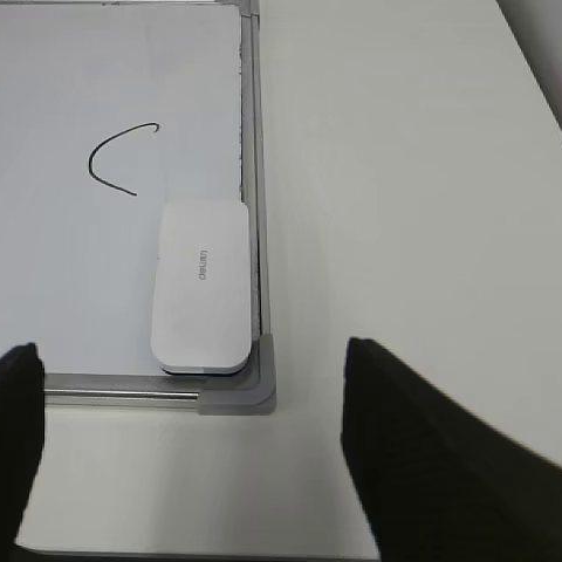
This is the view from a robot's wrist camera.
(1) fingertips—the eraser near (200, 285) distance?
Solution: The eraser near (200, 285) is 9.6in away.
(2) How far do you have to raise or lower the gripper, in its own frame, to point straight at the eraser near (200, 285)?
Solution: Move 3.6in down.
